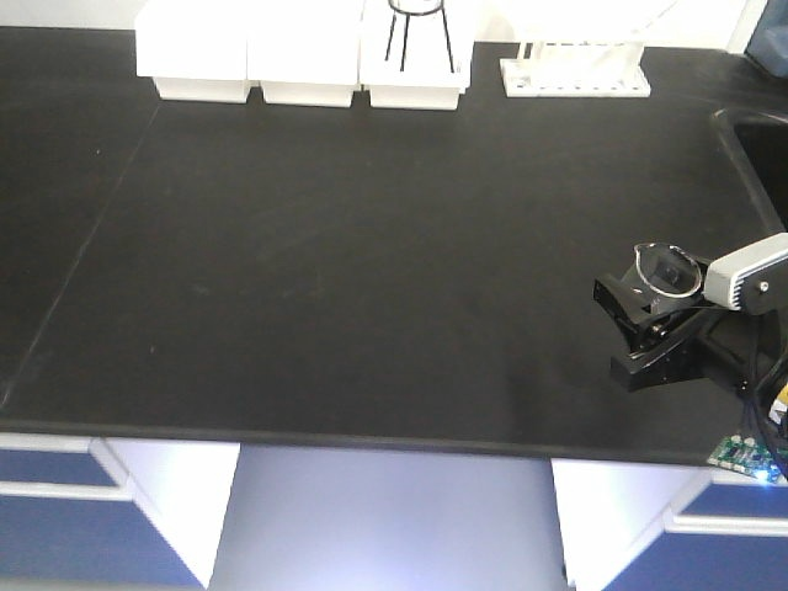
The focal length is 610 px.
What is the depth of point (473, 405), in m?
0.58
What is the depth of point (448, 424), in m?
0.57
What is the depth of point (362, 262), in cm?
71.0
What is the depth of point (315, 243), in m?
0.73
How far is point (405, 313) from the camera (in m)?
0.67
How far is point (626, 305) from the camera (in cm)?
44.6
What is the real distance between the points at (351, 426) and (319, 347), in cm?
9.7
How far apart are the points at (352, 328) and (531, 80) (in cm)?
52.8
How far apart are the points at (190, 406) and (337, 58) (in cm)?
66.2
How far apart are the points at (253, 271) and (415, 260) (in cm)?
18.8
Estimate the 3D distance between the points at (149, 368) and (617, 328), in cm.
44.8
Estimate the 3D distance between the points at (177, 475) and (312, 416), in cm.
44.8
